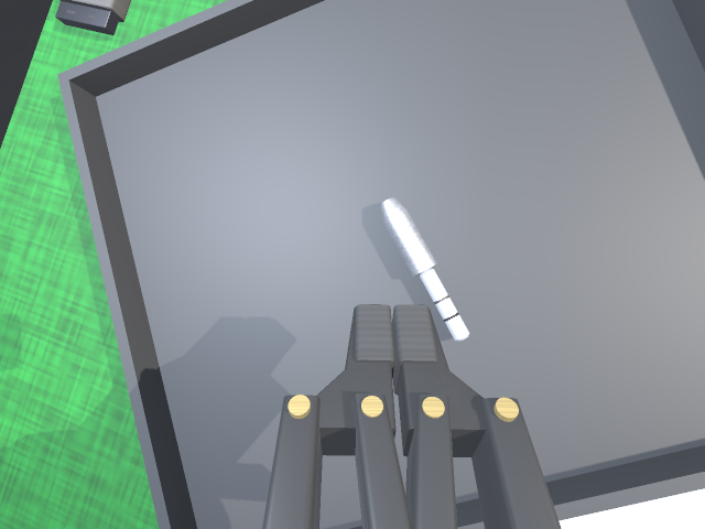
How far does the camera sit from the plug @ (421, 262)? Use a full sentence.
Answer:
The plug @ (421, 262) has a depth from the camera of 14.6 centimeters.
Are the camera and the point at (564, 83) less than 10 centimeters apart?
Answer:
no
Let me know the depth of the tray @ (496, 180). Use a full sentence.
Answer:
The depth at the tray @ (496, 180) is 15.5 centimeters.
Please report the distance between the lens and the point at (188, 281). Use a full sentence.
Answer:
Measured from the camera, the point at (188, 281) is 17.2 centimeters away.
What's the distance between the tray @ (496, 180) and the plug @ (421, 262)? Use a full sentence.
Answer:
A straight line from the tray @ (496, 180) to the plug @ (421, 262) would be 4.7 centimeters long.
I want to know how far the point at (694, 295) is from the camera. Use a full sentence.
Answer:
The point at (694, 295) appears at a camera distance of 14.0 centimeters.
